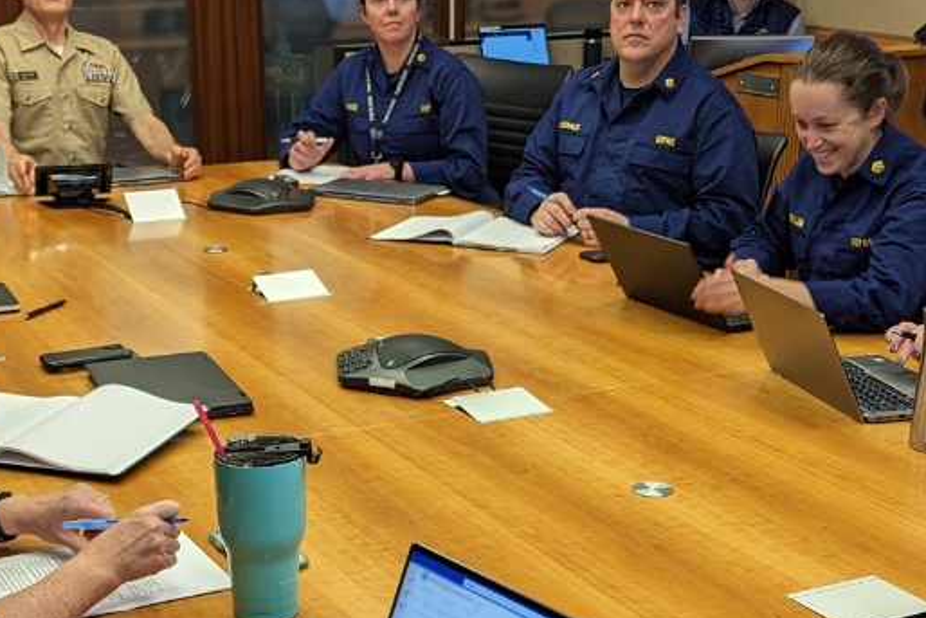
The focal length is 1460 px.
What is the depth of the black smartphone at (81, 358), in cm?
260.9
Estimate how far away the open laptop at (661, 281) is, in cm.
289.3
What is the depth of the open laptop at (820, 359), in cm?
238.5
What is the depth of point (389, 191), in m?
4.090
